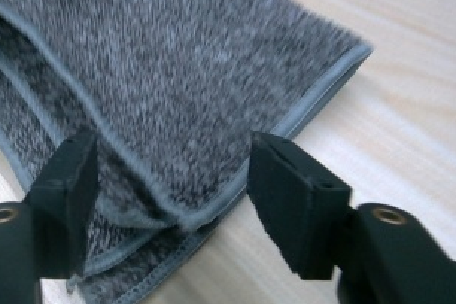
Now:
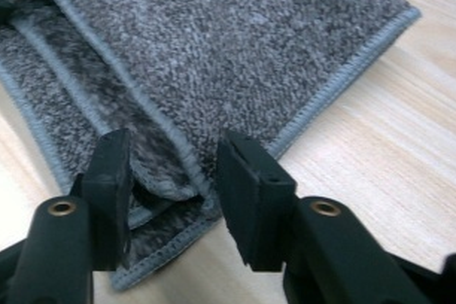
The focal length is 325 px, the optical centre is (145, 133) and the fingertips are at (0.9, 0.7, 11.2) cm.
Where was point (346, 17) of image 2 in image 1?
[303, 52]
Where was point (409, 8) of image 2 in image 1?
[359, 43]
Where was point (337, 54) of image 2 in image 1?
[296, 87]
